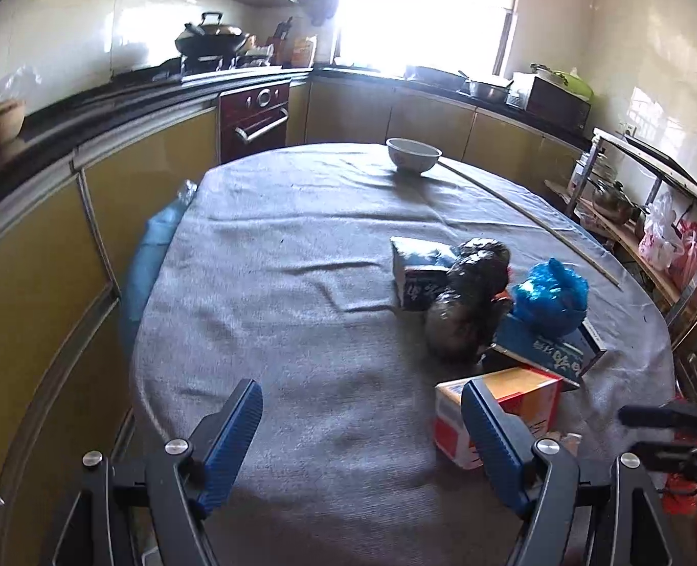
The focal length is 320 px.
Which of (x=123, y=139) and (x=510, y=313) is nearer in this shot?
(x=510, y=313)

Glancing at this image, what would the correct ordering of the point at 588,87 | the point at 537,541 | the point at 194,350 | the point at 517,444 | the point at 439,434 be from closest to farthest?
the point at 537,541, the point at 517,444, the point at 439,434, the point at 194,350, the point at 588,87

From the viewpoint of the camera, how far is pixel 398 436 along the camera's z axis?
20.4 centimetres

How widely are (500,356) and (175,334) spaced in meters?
0.270

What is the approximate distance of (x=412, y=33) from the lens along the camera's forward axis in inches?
63.07

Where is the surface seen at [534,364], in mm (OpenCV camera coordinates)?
(145, 62, 207)

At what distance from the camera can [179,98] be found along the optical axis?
46.3 cm

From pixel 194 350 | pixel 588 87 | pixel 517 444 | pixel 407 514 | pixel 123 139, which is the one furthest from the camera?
pixel 588 87

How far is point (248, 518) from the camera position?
147mm

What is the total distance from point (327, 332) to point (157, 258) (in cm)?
21.8

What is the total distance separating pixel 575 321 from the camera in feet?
0.723

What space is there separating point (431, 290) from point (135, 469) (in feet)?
0.928

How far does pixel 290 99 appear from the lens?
1.142 meters

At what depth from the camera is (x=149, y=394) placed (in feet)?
0.642

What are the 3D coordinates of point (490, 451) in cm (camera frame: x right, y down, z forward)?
(4.3, 5.1, 7.9)

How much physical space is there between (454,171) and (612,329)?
52.5 centimetres

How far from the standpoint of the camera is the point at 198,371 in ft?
0.725

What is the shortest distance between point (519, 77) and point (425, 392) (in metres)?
2.095

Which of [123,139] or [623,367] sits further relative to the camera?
[123,139]

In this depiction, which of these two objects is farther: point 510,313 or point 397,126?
point 397,126

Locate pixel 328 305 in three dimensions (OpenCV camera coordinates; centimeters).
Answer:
(-1.9, 2.1, 29.8)

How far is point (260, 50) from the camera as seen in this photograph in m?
1.368

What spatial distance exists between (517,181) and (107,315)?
1.863m
